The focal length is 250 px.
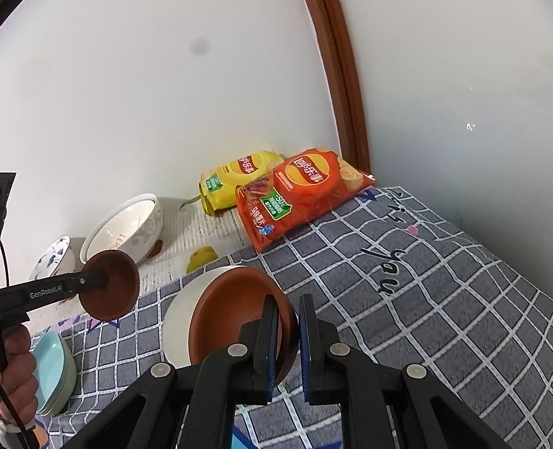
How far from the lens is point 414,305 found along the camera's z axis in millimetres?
214

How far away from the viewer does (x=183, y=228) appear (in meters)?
0.451

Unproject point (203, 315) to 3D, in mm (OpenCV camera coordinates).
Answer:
(-39, 47, 121)

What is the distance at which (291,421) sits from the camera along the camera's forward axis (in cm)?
16.3

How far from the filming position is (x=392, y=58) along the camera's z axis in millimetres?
339

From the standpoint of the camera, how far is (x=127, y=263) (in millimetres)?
211

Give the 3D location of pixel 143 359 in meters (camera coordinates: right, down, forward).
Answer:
(-0.170, 0.166, 0.245)

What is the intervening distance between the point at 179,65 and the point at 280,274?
1.438 feet

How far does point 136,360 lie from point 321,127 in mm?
595

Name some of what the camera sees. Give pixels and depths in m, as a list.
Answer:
- grey checked cloth [425,286]: 0.220 m

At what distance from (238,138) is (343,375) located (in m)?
0.521

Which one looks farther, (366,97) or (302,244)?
(366,97)

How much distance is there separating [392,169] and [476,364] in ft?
1.489

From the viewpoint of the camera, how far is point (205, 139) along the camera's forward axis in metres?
0.494

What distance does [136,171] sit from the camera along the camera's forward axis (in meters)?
0.470

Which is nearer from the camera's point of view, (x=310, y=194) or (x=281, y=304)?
(x=281, y=304)

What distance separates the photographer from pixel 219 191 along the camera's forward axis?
0.425m

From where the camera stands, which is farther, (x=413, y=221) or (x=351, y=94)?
(x=351, y=94)
